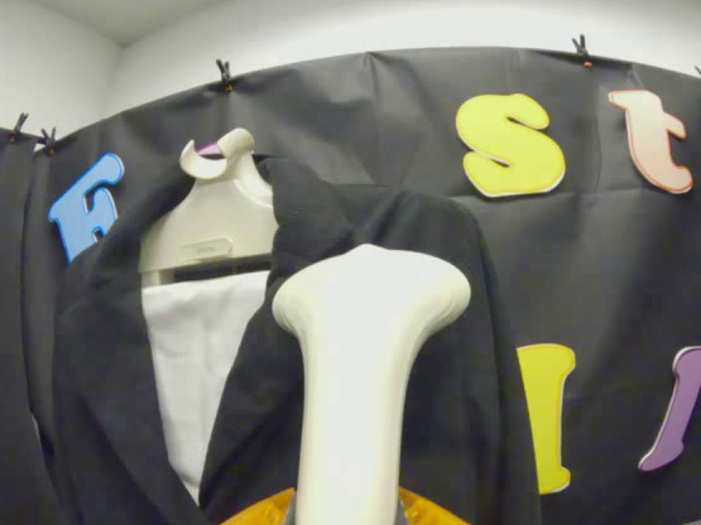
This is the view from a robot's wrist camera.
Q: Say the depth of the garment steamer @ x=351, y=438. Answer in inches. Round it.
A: Its depth is about 4 inches.
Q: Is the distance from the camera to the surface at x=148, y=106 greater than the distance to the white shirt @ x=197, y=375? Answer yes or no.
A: Yes.
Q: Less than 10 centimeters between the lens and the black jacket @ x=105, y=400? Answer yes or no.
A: No.
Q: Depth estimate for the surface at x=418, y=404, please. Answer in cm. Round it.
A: I'd estimate 25 centimeters.
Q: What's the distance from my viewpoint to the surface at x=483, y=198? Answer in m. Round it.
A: It's about 0.68 meters away.
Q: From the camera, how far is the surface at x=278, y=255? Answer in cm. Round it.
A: Close to 27 centimeters.
